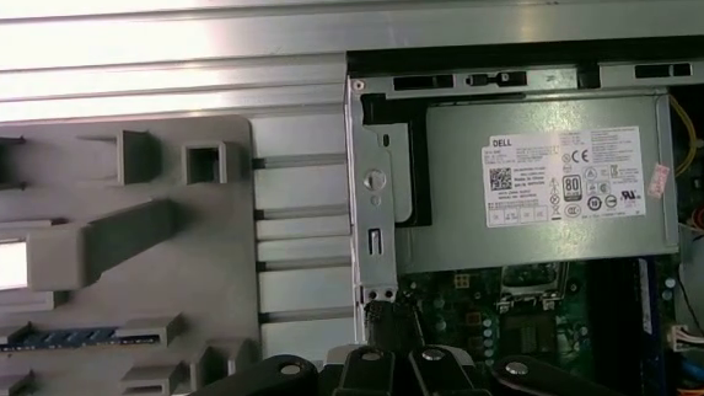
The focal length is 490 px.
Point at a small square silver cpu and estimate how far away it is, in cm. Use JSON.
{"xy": [10, 253], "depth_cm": 35.1}
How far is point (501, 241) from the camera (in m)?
0.228
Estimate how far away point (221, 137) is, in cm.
37.5
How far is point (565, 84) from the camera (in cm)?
22.2
